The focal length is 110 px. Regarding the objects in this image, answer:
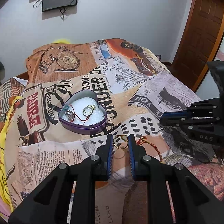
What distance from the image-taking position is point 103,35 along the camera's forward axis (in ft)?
3.69

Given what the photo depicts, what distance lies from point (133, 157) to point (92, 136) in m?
0.14

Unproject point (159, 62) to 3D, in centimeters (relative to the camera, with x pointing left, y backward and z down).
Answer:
(-29.7, -56.9, -31.7)

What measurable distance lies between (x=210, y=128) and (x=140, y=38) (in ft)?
5.62

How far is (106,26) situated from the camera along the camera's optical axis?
1.03 meters

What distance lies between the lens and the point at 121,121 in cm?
21.5

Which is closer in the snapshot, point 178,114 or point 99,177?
point 99,177

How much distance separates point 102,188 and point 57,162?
8.8 centimetres

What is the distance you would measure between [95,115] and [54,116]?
0.10 metres

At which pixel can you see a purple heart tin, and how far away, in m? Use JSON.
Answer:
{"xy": [83, 125], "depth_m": 0.189}

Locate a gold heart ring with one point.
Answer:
[120, 141]

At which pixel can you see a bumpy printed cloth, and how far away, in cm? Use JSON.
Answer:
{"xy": [138, 96], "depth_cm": 24.5}

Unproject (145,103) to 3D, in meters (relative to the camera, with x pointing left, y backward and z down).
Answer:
(-0.073, -0.221, -0.019)

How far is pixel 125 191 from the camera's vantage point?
0.11 meters

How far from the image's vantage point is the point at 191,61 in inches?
53.72

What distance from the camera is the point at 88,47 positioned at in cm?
63.1

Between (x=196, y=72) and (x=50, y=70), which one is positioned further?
(x=196, y=72)

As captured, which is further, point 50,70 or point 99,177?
point 50,70

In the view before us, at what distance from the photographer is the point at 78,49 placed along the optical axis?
567 millimetres

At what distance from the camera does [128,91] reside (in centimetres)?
28.3
